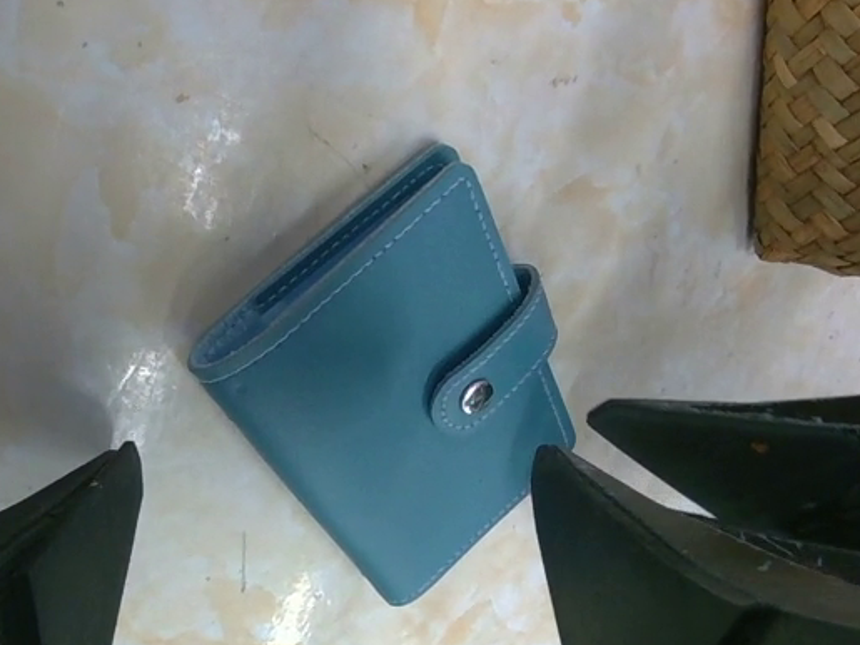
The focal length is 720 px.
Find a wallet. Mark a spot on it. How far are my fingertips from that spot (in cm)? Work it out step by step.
Where the fingertips would meet: at (334, 463), depth ≈ 14.9 cm
Wallet: at (373, 370), depth ≈ 16.3 cm
Ahead = object depth − fingertip depth = 16.3 − 14.9 = 1.4 cm
Right of the fingertips ≈ 0.9 cm
Down from the fingertips ≈ -1.9 cm
Straight-line distance = √(ahead² + right² + down²) = √(1.4² + 0.9² + (-1.9)²) = 2.5 cm
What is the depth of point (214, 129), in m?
0.138
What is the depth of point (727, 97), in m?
0.219
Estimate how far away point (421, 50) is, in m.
0.156
